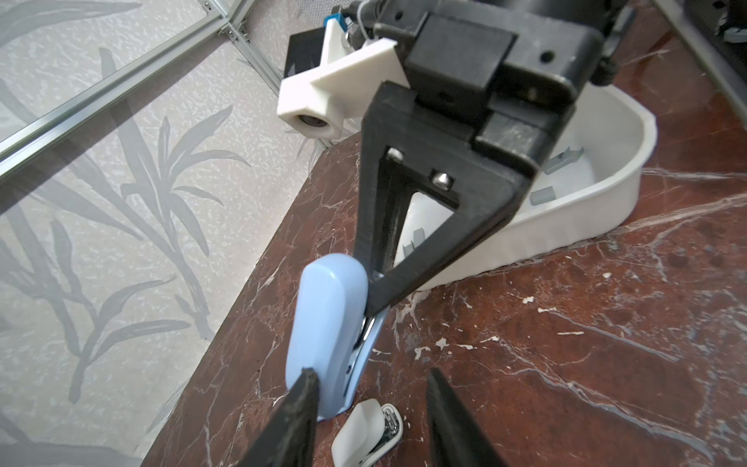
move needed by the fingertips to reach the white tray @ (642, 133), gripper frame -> The fingertips need to go 0.175 m right, 0.065 m up and 0.112 m forward.
